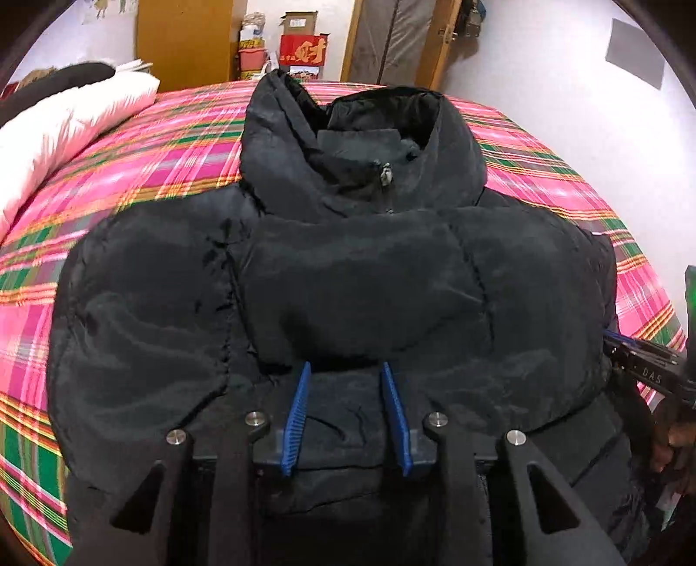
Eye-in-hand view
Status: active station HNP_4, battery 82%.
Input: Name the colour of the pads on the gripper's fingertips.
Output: Blue
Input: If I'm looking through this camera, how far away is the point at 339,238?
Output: 5.3 inches
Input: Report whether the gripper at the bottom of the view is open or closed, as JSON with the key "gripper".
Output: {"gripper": "open"}
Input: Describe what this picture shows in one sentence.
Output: A black puffer jacket is spread out over a bed with a colourful plaid cover, with gripper jaws in the foreground and part of another gripper held by a hand at the right.
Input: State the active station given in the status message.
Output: HNP_4
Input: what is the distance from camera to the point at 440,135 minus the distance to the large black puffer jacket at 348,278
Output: 4.2 inches
